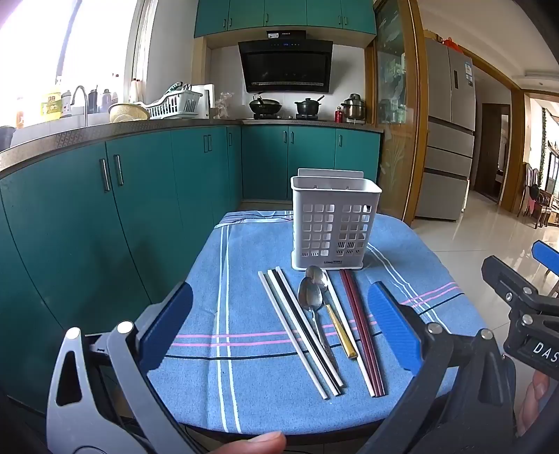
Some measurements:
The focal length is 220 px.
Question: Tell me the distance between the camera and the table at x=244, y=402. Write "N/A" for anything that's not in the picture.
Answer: Roughly 6.5 inches.

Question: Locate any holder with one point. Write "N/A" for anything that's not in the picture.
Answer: x=335, y=223

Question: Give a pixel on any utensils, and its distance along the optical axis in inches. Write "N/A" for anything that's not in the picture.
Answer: x=314, y=321, 10.9 inches

